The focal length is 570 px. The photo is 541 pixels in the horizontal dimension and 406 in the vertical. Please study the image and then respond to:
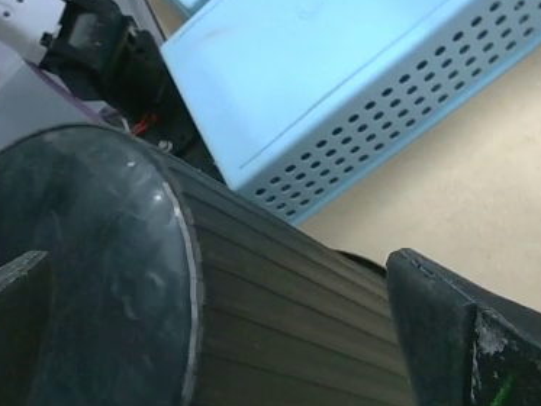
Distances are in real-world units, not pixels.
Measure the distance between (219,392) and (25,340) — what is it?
0.067 m

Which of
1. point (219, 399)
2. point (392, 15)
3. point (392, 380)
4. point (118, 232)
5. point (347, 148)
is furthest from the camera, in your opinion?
point (347, 148)

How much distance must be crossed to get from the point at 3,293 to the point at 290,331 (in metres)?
0.120

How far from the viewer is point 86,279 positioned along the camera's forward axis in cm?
19.7

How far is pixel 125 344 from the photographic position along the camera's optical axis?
0.178m

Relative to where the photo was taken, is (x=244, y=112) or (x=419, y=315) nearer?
(x=419, y=315)

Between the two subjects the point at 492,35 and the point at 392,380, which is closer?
the point at 392,380

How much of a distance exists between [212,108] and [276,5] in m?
0.101

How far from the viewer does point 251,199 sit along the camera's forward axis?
0.441 m

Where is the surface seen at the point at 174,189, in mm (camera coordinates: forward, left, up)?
(193, 33, 5)

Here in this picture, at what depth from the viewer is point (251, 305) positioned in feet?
0.632

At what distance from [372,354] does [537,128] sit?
0.238 m

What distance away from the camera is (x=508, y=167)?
0.415m

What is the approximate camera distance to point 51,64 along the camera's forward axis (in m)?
0.519

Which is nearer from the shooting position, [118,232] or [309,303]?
[118,232]

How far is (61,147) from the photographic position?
22.9 cm

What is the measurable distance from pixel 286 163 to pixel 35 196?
229 millimetres

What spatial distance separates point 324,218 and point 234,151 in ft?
0.321

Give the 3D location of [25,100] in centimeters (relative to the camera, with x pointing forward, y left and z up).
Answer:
(80.2, 35.8, 14.9)

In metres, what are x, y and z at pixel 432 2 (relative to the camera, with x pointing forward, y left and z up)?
(0.393, -0.109, 0.136)

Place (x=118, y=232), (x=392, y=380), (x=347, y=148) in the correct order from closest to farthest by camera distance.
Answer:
1. (x=118, y=232)
2. (x=392, y=380)
3. (x=347, y=148)

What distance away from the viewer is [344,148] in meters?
0.442

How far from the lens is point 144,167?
7.93 inches
